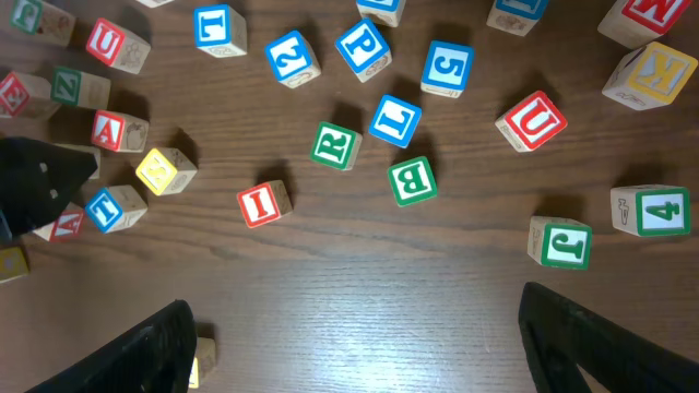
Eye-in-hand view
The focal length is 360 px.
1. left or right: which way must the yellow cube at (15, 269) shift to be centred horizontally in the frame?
right
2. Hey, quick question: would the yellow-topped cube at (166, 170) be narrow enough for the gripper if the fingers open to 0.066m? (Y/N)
Y
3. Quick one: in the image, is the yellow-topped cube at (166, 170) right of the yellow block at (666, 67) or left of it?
left
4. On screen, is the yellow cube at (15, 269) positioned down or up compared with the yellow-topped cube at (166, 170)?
down
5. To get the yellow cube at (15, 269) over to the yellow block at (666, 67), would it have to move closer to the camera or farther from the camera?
closer
